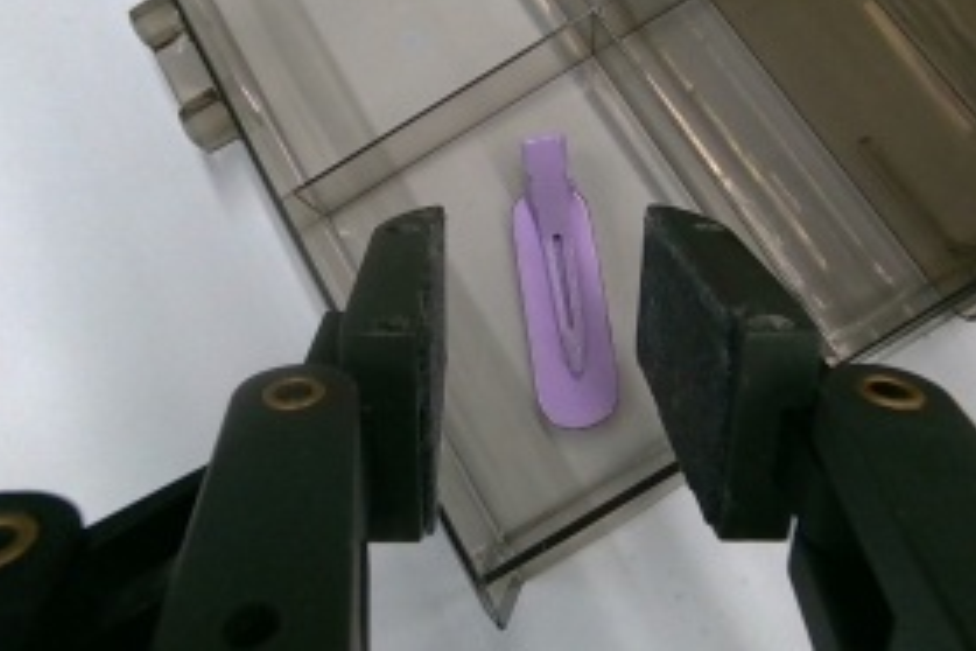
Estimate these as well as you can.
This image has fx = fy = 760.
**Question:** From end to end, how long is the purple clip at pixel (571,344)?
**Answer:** 5.4 centimeters

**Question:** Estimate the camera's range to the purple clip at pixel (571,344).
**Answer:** 14.1 centimeters

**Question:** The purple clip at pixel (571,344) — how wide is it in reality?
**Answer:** 1.4 centimeters

